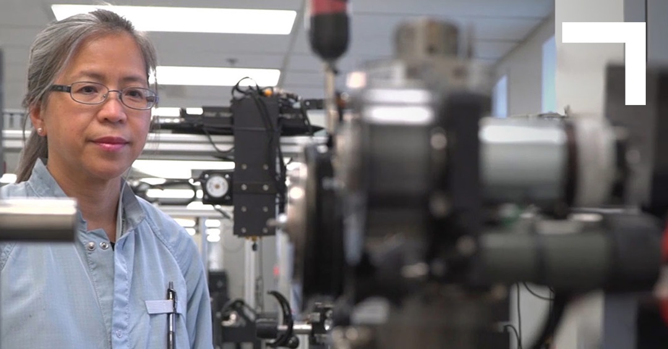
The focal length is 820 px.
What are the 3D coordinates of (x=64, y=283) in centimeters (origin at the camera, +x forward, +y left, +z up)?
(120, 39, -16)

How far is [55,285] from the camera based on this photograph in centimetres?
119

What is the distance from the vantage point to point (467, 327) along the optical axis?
50 centimetres

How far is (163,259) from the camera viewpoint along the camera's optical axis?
1.36m

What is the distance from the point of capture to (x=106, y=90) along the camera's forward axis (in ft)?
4.00

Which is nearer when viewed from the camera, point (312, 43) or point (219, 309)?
point (312, 43)

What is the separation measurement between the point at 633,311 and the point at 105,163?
836 millimetres

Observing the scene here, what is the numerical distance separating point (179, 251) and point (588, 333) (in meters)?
0.96

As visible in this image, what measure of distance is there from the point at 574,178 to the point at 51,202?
1.07 feet

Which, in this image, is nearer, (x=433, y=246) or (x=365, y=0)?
(x=433, y=246)

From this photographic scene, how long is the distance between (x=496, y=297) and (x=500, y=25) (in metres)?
4.04

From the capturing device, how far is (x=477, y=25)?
4293 mm

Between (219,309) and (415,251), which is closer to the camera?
(415,251)

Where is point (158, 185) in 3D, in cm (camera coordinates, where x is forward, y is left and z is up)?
(303, 65, -4)

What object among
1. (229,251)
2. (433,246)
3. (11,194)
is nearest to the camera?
(433,246)

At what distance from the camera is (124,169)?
122 cm

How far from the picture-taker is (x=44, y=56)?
129 centimetres

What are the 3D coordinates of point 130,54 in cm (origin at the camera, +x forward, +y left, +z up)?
(127, 31, 19)

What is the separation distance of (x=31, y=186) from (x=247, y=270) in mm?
2692

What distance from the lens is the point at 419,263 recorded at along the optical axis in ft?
1.66

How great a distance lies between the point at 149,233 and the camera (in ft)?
4.47

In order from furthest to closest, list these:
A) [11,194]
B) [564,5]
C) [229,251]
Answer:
[229,251], [564,5], [11,194]

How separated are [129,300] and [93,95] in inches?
12.4
